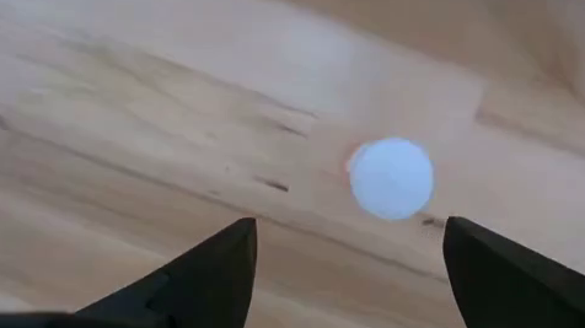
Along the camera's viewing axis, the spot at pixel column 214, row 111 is 19.0 centimetres out.
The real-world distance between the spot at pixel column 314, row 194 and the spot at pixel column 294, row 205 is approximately 1.1 centimetres.
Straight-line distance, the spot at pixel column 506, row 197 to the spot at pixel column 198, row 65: 16.1 centimetres.
